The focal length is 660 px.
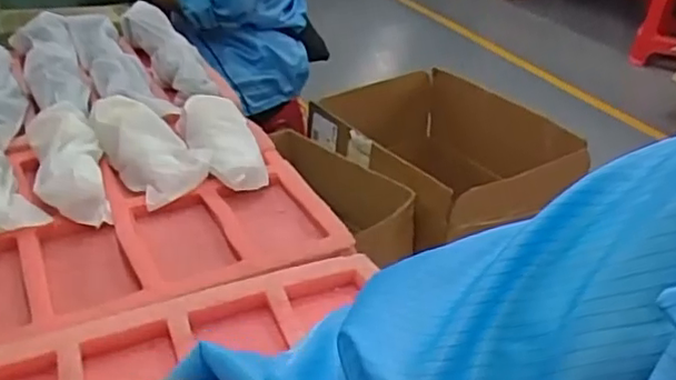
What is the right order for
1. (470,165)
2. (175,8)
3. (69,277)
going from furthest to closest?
(470,165) → (175,8) → (69,277)

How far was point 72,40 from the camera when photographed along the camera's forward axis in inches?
35.80

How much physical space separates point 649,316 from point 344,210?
106.5 centimetres

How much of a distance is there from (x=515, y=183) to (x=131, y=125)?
71.2 centimetres

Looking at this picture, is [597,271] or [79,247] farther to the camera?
[79,247]

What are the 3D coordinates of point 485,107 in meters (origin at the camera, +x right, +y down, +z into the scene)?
(0.388, -0.218, 1.735)

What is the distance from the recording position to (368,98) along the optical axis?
1.592 meters

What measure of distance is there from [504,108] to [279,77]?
2.044 ft

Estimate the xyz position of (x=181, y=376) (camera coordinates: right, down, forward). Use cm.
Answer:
(-7.8, 9.3, 32.8)

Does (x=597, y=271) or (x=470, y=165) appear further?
(x=470, y=165)

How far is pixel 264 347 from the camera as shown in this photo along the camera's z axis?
0.529 meters

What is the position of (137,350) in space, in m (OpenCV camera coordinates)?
(-0.154, 0.124, 0.507)

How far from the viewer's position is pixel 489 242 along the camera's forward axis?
1.039ft

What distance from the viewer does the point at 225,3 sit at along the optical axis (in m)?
1.262

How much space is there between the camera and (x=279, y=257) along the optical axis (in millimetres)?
606

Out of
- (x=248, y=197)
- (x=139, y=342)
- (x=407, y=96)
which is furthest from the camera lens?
(x=407, y=96)

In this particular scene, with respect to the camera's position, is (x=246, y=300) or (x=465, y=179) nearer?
(x=246, y=300)

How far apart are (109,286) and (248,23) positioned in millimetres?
891

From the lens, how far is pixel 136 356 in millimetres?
507

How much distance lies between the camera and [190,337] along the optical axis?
1.661ft

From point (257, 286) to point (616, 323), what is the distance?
1.200 feet

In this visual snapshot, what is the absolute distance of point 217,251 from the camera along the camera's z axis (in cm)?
61.1

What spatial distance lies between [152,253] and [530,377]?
1.401ft
